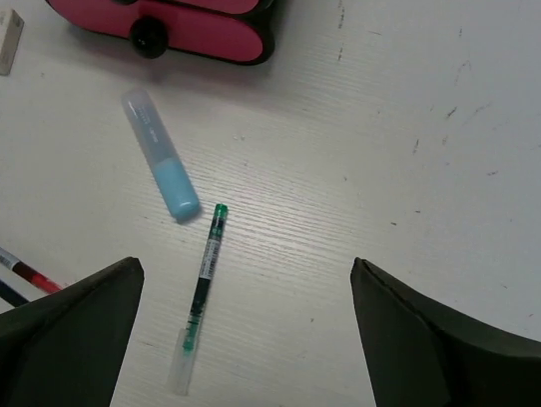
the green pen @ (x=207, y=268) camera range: 29.3 cm
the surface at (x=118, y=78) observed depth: 34.3 cm
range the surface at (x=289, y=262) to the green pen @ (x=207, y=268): 6.3 cm
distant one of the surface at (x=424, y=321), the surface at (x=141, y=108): the surface at (x=141, y=108)
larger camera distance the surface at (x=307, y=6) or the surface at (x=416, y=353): the surface at (x=307, y=6)
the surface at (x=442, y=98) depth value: 33.8 cm
